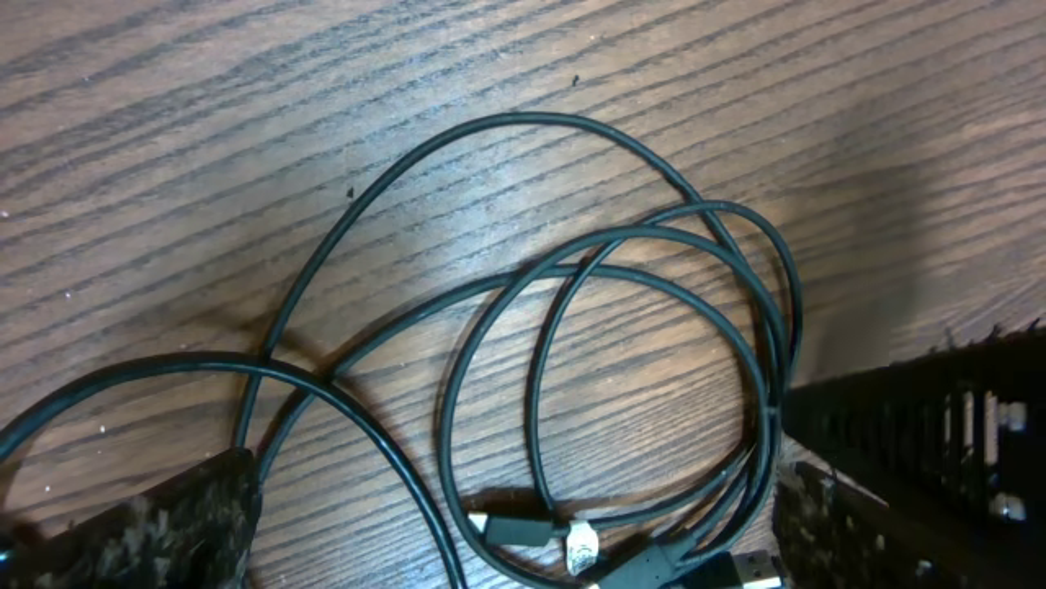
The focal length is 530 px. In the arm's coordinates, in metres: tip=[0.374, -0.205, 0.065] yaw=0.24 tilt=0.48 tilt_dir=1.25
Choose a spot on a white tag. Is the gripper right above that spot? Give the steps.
White tag: at (582, 539)
Spot straight below the gripper: (460, 393)
Gap right in the image ≈ 0.041 m
Gap up in the image ≈ -0.053 m
Image right, in the arm's axes = (cos(yaw), sin(yaw)) = (cos(0.24), sin(0.24)) = (0.971, 0.238)
Image up, in the arm's axes = (-sin(yaw), cos(yaw)) = (-0.238, 0.971)
Move = gap right * image right + gap up * image up = 0.041 * (0.971, 0.238) + (-0.053) * (-0.238, 0.971) = (0.052, -0.042) m
Target = tip + move = (0.374, -0.205) + (0.052, -0.042) = (0.426, -0.247) m
Length of the move = sqrt(0.052^2 + (-0.042)^2) = 0.067 m
Lined up (within 0.02 m)? 0.067 >= 0.02, so no
